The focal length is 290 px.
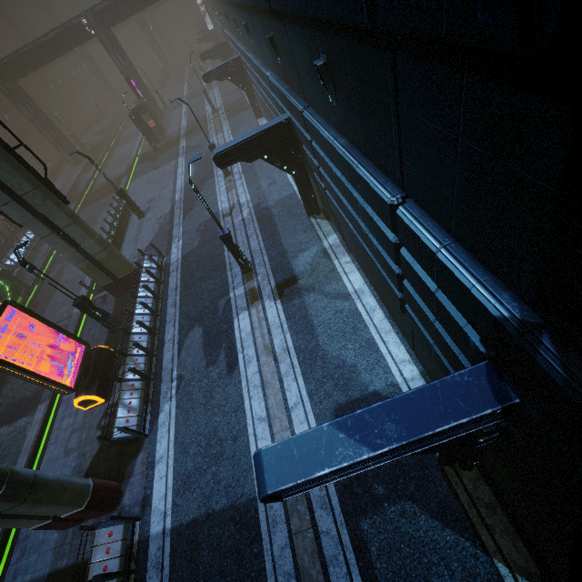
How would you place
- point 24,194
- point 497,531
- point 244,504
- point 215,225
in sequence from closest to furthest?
point 497,531 < point 244,504 < point 24,194 < point 215,225

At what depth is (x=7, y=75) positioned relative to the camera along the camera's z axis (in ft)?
111

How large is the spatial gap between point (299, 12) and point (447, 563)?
11513mm

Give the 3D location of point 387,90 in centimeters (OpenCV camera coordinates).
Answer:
(131, -272, 394)

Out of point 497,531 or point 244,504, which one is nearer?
point 497,531

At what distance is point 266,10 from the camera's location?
28.9ft

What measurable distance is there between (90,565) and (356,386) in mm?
8930

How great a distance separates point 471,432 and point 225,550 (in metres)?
7.54

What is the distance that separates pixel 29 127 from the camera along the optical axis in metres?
54.7

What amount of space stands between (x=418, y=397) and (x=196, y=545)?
27.0 ft

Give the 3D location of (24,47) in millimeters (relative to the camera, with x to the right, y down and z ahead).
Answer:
(-31098, -28344, 33906)

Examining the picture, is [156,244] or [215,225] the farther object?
[156,244]

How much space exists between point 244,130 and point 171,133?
1361 centimetres

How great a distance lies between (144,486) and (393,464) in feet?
26.3

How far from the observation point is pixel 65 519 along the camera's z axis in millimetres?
8984

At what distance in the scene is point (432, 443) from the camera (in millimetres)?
4020

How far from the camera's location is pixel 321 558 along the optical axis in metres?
7.03

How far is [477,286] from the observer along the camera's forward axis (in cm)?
354

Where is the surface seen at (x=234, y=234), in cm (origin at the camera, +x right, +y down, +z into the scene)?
(-333, -333, 1705)

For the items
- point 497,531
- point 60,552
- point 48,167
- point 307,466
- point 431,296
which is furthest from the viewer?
point 48,167

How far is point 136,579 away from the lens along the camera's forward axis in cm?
805

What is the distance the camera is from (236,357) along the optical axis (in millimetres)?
11508

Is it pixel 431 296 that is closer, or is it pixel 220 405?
pixel 431 296
